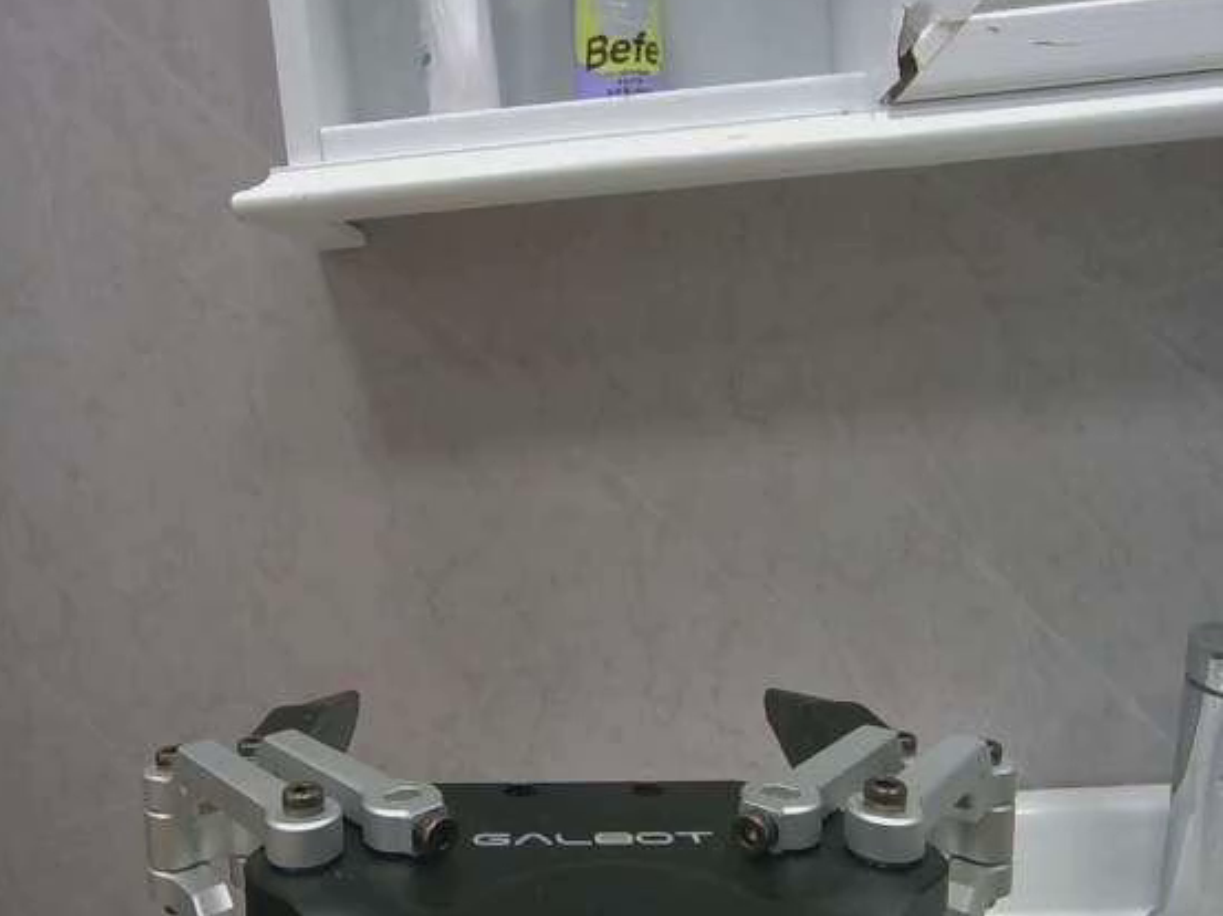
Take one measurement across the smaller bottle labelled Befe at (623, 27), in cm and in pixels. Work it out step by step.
Real span ≈ 4.3 cm
Edges: (573, 32), (661, 25)
Span in pixels = √((661 − 573)² + (32 − 25)²) = 88 px
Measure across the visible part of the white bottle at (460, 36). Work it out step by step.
Real span ≈ 3.4 cm
Edges: (423, 41), (491, 33)
Span in pixels = √((491 − 423)² + (41 − 33)²) = 68 px
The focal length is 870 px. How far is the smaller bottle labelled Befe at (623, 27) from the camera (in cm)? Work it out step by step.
Distance = focal length × real span ÷ span in pixels = 870 × 4.3 ÷ 88 = 42.5 cm
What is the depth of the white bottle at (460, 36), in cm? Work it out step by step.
Distance = focal length × real span ÷ span in pixels = 870 × 3.4 ÷ 68 = 43.5 cm
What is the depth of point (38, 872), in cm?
60.7
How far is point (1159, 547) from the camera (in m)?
0.513
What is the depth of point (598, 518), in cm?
53.6
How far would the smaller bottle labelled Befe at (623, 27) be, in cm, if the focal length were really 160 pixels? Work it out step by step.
Distance = focal length × real span ÷ span in pixels = 160 × 4.3 ÷ 88 = 7.8 cm
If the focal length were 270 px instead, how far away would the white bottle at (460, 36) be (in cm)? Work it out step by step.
Distance = focal length × real span ÷ span in pixels = 270 × 3.4 ÷ 68 = 13.5 cm
